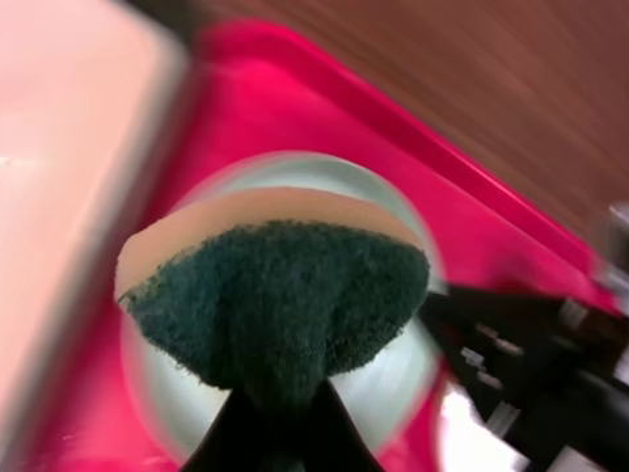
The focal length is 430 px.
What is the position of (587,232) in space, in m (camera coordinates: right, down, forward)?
(0.235, -0.003, 0.380)

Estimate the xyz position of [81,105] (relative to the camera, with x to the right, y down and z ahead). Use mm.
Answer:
(-108, -61, 190)

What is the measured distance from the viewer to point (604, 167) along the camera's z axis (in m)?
0.388

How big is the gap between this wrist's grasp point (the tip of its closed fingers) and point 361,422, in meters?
0.200

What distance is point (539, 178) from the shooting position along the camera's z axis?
13.71 inches

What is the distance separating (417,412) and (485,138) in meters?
0.201

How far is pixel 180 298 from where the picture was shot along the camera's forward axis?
7.1 cm

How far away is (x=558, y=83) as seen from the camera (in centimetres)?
35.6

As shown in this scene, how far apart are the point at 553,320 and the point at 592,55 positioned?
10.79 inches

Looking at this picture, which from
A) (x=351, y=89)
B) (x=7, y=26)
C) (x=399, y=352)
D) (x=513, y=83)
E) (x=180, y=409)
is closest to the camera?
(x=7, y=26)

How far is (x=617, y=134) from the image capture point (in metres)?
0.395

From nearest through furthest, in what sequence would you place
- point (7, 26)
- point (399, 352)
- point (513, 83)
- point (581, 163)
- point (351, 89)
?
point (7, 26), point (351, 89), point (399, 352), point (513, 83), point (581, 163)

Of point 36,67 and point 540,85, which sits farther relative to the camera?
point 540,85

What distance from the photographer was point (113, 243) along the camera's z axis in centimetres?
19.9

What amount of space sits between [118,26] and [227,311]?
0.603 feet

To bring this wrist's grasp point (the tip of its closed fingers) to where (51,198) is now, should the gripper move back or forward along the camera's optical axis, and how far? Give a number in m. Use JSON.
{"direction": "forward", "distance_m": 0.091}

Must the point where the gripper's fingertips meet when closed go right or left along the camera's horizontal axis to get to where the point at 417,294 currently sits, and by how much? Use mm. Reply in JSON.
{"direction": "right", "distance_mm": 28}

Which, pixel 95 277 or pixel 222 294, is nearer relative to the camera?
pixel 222 294

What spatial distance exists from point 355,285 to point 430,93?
0.250 meters

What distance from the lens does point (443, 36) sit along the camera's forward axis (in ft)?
0.976

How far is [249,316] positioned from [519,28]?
0.353 meters

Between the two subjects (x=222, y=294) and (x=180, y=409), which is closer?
(x=222, y=294)

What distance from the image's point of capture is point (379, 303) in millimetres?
81

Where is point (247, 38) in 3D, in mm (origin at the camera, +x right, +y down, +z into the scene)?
(-36, -104, 223)

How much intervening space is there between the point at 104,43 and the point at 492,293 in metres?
0.250

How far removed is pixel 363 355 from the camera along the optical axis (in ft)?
0.283

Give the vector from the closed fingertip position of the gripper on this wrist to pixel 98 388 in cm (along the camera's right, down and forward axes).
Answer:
(-9.8, 4.1, 10.5)
